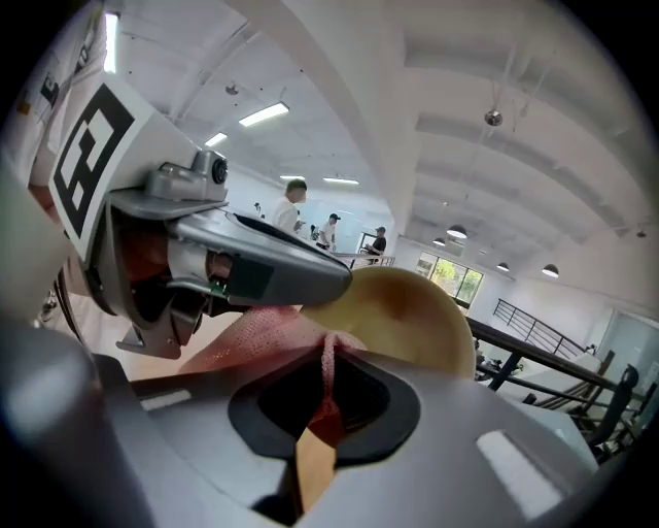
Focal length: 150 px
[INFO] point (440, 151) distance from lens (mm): 2586
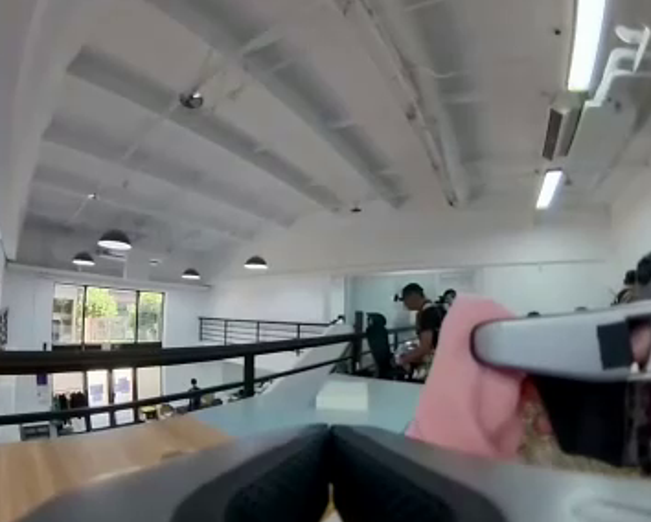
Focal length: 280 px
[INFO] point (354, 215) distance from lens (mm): 6589
